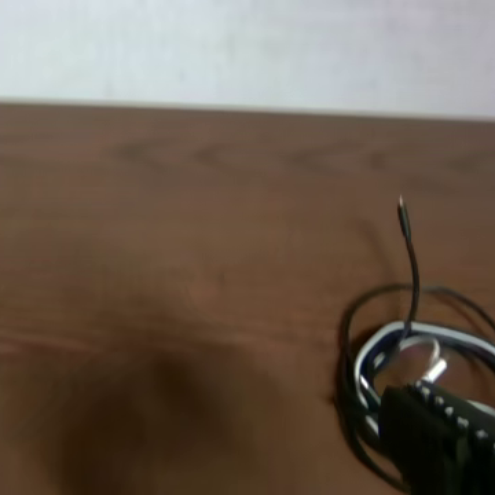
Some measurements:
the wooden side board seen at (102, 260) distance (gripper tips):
31.1 cm.
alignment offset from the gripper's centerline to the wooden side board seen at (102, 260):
7.2 cm to the left; 11.3 cm down.
